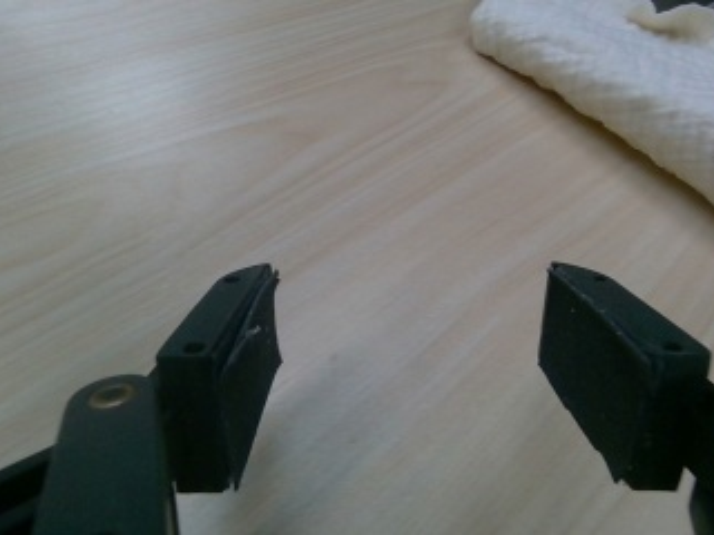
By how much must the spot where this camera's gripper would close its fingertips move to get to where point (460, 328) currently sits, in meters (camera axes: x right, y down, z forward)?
(0.023, 0.013, 0.048)

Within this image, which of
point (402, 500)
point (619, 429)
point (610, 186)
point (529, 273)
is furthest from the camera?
point (610, 186)

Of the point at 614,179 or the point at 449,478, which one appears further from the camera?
the point at 614,179

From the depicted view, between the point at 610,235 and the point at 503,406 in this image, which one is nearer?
the point at 503,406

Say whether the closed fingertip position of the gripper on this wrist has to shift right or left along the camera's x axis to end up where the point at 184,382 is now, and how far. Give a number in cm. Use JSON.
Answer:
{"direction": "left", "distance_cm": 3.6}

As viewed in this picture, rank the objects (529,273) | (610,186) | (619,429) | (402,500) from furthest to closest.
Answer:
(610,186)
(529,273)
(402,500)
(619,429)

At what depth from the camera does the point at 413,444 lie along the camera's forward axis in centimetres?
13.7

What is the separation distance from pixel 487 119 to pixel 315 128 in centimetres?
8.4

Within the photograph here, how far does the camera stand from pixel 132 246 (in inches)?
6.33

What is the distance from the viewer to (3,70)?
20.0cm

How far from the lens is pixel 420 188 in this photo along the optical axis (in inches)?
7.75

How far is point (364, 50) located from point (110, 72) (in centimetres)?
12.0

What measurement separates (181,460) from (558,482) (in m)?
0.11

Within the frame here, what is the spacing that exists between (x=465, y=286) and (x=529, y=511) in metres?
0.07

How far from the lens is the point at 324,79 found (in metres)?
0.23

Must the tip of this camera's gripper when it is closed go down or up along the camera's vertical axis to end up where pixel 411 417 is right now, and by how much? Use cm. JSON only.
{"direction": "down", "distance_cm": 3.7}

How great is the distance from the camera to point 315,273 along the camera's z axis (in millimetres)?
166

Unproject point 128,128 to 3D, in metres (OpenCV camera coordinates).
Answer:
(-0.090, -0.055, 0.191)

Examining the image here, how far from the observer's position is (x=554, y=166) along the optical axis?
0.22 metres

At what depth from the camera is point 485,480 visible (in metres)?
0.13

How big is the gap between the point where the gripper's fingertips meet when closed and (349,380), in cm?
4.4

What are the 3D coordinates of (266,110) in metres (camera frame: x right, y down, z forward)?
(-0.039, -0.068, 0.210)

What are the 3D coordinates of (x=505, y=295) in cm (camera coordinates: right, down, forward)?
(5.3, 1.0, 17.2)

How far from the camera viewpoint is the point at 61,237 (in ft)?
0.52

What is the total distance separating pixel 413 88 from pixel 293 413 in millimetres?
169

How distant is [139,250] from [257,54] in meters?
0.12

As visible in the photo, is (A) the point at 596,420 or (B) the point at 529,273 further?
(B) the point at 529,273
